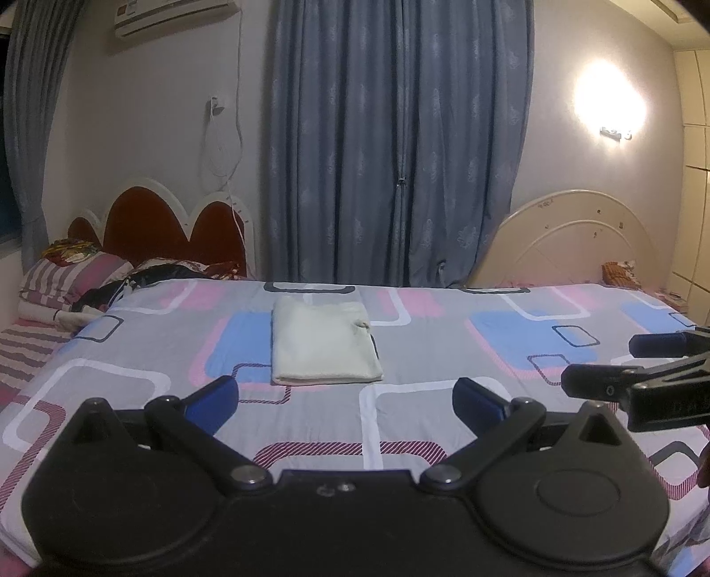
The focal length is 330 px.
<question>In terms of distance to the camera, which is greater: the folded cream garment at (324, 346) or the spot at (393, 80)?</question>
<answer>spot at (393, 80)</answer>
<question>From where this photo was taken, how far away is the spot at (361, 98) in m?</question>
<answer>1.4</answer>
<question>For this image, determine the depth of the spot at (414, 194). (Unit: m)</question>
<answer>1.6</answer>
